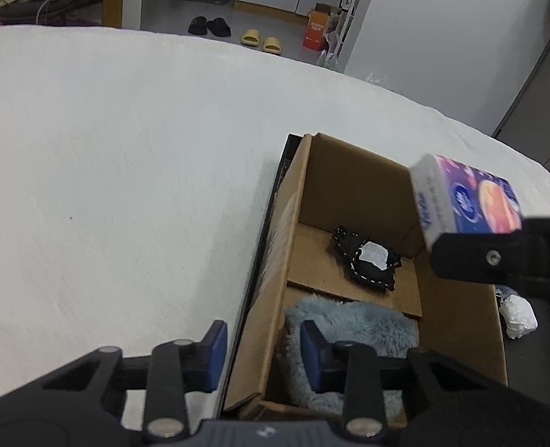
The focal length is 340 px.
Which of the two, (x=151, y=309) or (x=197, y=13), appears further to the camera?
(x=197, y=13)

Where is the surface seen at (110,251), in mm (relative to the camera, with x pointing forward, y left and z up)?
(262, 138, -22)

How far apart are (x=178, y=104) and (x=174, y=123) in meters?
0.050

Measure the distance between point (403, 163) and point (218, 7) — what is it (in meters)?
2.533

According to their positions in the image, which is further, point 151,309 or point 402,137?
point 402,137

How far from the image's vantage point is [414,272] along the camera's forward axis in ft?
1.015

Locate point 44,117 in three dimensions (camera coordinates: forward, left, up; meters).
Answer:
(0.358, 0.302, 0.146)

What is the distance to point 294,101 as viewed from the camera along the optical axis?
51.1cm

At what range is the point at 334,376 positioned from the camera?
9.5cm

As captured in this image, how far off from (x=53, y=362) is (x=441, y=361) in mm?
239

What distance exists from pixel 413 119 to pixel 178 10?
2.293m

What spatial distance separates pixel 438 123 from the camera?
2.025 feet

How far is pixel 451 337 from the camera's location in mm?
225

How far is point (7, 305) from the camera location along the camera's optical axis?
20.3cm

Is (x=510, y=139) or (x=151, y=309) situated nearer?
(x=151, y=309)

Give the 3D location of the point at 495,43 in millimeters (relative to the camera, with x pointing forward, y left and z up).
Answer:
(1216, -1062, 893)

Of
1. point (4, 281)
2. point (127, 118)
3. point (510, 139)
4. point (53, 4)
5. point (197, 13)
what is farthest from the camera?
point (197, 13)

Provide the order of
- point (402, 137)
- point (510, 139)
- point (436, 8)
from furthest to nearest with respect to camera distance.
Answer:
point (510, 139) > point (436, 8) > point (402, 137)

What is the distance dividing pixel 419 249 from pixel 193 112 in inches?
12.69

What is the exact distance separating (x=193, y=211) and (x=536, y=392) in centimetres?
42.1

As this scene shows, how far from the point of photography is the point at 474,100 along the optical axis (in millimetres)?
1476

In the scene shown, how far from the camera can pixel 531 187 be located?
56.5 centimetres

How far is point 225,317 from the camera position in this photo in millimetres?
250
